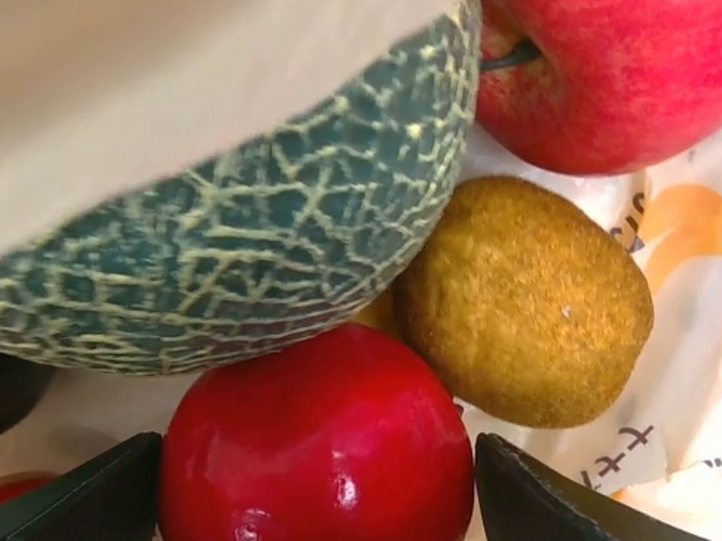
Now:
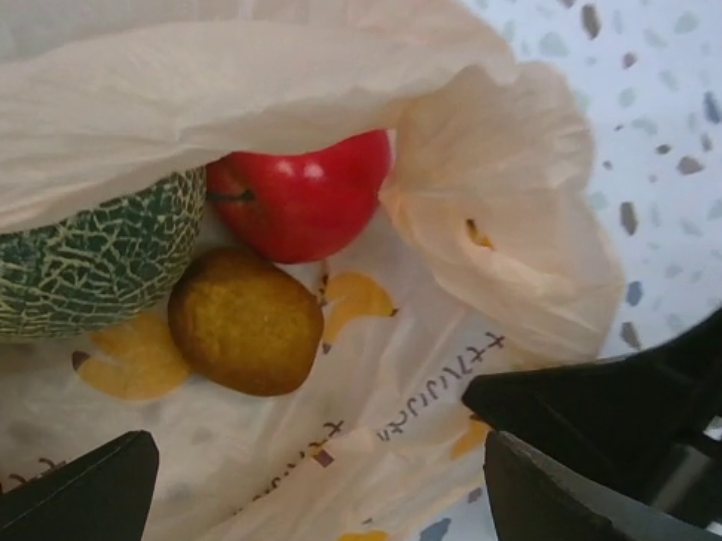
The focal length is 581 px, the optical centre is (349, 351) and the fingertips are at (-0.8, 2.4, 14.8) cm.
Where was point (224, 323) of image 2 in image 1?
[490, 310]
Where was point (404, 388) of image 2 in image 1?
out of view
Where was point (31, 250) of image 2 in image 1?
[151, 243]
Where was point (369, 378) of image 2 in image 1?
[706, 375]
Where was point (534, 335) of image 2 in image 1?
out of view
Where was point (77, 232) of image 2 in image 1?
[243, 190]
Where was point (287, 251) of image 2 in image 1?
[601, 153]
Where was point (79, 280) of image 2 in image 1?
[256, 285]
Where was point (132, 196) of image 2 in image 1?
[357, 87]
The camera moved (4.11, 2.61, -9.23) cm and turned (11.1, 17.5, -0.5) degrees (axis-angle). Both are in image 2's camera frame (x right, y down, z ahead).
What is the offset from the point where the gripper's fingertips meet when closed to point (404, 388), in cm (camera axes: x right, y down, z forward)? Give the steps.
Same point in image 1: out of view, so can't triangulate
Estimated depth ≈ 26.5 cm
Right of the camera = (x - centre x) · depth / focal length = (404 - 349) · 26.5 / 581 = 2.5 cm
Down from the camera = (y - centre y) · depth / focal length = (388 - 351) · 26.5 / 581 = 1.7 cm
From the fingertips = (right, down, depth) - fingertips = (2.5, 1.7, 26.5) - (-0.8, 2.4, 14.8) = (3.3, -0.7, 11.7) cm
If I closed now, would that point be between the fingertips? no
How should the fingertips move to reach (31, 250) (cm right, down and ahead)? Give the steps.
Same point in image 1: (151, 243)
Lens distortion: small
Corrected for the turn = (151, 243) rotated by (-11.1, -17.5, 0.5) degrees = (-71, 346)
Parallax in x = -71 - 31 = -102 px
Pixels from centre = -71 - 349 = -420 px
Depth = (focal length · move right - pixels from centre · move ahead) / parallax = (581 · 4.11 - (-420) · (-9.23)) / (-102) = (2387.91 - 3876.6) / (-102) = -1488.69 / (-102) = 14.6 cm
Right of the camera = (x - centre x) · depth / focal length = (31 - 349) · 14.6 / 581 = -8.0 cm
Down from the camera = (y - centre y) · depth / focal length = (250 - 351) · 14.6 / 581 = -2.5 cm
From the fingertips = (right, down, depth) - fingertips = (-8.0, -2.5, 14.6) - (-0.8, 2.4, 14.8) = (-7.2, -4.9, -0.2) cm
If I closed now, would that point be between the fingertips? no
